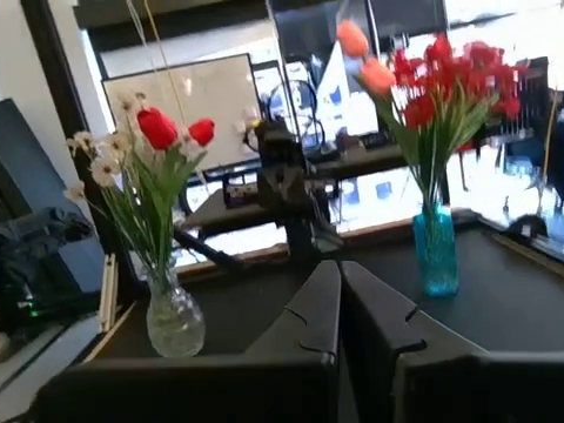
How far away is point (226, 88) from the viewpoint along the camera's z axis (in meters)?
3.203

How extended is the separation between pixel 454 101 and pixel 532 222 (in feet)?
1.161

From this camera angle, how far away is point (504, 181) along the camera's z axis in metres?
3.092

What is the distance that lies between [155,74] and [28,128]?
3.821ft

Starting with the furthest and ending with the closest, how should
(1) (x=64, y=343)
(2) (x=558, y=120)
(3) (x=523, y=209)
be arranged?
1. (3) (x=523, y=209)
2. (2) (x=558, y=120)
3. (1) (x=64, y=343)

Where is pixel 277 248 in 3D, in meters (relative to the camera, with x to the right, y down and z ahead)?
(-0.007, 0.082, 0.852)

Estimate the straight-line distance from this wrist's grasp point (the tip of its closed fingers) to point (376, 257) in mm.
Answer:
641

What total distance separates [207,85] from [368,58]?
9.578 feet

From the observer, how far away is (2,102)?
122.56 inches

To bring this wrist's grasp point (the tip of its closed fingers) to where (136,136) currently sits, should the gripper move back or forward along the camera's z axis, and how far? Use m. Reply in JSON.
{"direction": "forward", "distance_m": 0.343}

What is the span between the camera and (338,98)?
132.55 inches

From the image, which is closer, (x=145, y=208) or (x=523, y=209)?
(x=145, y=208)

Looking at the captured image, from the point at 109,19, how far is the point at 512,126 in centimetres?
339.3

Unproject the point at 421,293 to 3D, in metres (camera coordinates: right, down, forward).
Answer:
(0.209, 0.122, 0.555)

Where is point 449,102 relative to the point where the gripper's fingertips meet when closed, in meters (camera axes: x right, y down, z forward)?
(0.182, -0.149, 0.333)

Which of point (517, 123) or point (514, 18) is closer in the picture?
point (517, 123)

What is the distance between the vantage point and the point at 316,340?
6.2 centimetres

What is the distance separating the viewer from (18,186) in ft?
9.517

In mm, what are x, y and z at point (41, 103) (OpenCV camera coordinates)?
(-1987, -893, 3289)

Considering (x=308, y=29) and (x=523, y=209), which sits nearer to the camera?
(x=523, y=209)

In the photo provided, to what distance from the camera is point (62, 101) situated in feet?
2.313

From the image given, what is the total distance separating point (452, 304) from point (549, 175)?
275.3 cm

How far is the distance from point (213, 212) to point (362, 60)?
0.836 m

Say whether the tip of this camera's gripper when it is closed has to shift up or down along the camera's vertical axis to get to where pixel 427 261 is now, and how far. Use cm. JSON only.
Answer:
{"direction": "down", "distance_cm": 5.3}

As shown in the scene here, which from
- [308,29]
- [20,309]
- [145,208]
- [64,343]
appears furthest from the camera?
[308,29]

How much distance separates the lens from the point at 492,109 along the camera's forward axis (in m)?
0.437

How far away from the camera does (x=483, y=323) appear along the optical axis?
44.6cm
